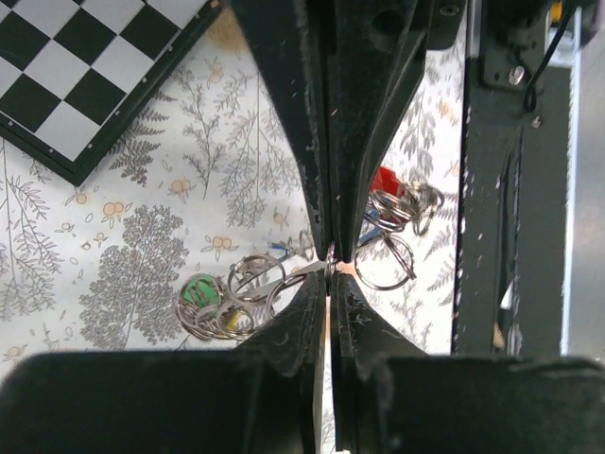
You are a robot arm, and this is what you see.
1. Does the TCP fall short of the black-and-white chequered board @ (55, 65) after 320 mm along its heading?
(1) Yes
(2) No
(2) No
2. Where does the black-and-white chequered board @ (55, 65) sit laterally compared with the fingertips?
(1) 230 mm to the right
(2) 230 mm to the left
(2) 230 mm to the left
